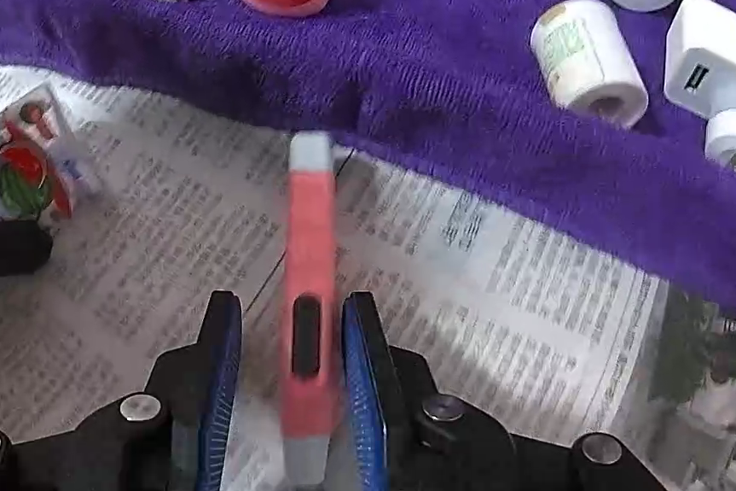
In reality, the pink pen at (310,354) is 11 millimeters wide.
